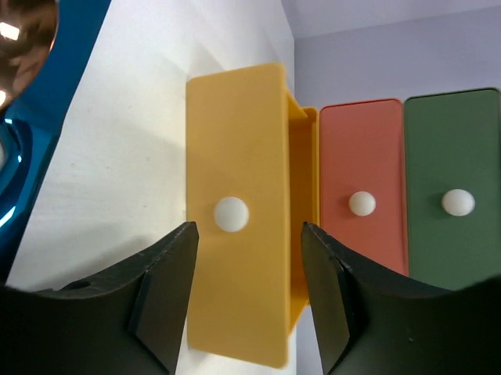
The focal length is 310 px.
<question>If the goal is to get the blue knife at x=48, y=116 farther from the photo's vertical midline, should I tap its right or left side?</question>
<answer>right</answer>
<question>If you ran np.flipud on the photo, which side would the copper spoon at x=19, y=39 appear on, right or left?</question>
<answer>left</answer>
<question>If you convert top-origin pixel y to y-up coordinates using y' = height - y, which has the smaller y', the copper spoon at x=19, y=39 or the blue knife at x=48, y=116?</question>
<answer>the blue knife</answer>
